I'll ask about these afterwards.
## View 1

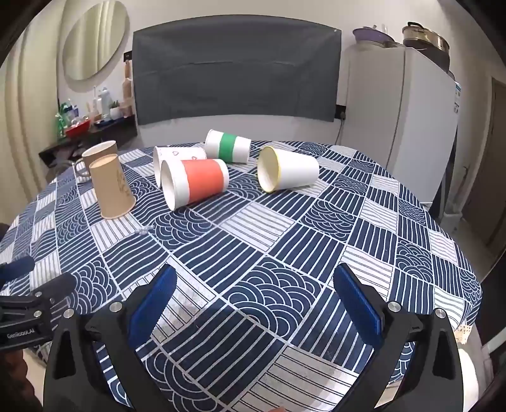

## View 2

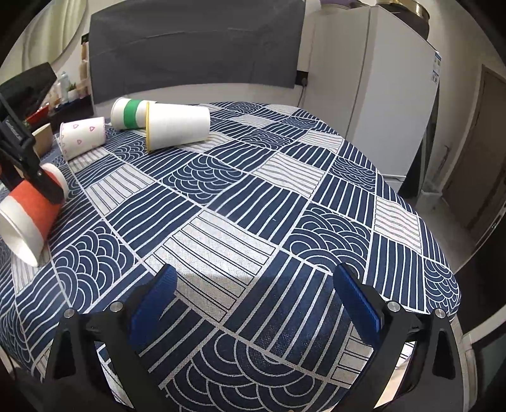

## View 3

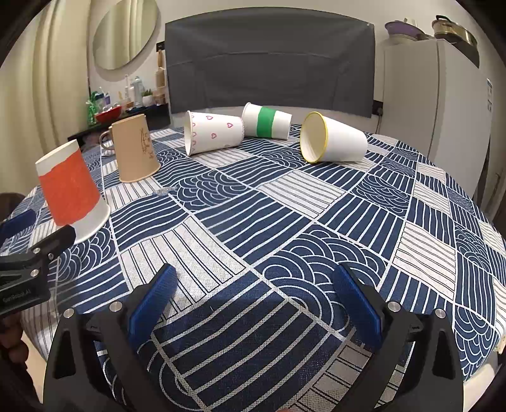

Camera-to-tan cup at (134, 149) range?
~21.9 cm.
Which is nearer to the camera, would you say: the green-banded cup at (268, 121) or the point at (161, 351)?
The point at (161, 351).
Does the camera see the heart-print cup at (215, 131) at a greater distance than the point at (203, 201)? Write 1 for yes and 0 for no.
1
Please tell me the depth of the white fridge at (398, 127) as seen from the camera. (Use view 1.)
~56.7 cm.
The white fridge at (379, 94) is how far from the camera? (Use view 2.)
~49.4 cm.
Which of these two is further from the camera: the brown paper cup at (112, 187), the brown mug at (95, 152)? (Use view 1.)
The brown mug.
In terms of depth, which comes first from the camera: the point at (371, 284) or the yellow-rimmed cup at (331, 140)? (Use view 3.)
The point at (371, 284).
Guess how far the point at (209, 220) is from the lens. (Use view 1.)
~26.1 cm.
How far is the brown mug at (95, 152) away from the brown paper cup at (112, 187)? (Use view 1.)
~20.7 cm.
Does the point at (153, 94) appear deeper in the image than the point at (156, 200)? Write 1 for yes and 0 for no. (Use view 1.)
1
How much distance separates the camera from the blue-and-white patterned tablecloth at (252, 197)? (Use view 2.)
~19.2 cm.
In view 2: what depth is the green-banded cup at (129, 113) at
~28.4 cm.
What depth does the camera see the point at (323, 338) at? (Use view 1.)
~13.4 cm.
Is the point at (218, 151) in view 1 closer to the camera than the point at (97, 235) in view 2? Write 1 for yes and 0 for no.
0
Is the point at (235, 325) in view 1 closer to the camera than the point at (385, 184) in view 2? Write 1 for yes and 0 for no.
1
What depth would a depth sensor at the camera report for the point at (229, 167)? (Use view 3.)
~25.7 cm.
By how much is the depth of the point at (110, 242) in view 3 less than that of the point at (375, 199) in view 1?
18.5 cm.
